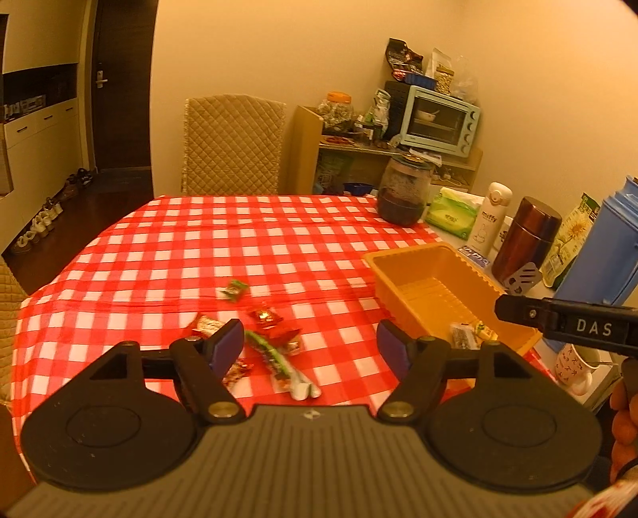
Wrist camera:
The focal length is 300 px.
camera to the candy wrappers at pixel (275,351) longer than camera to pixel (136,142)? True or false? false
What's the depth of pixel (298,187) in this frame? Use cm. around 136.1 cm
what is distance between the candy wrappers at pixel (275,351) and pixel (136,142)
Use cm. around 303.0 cm
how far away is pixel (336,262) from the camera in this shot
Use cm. around 55.0 cm
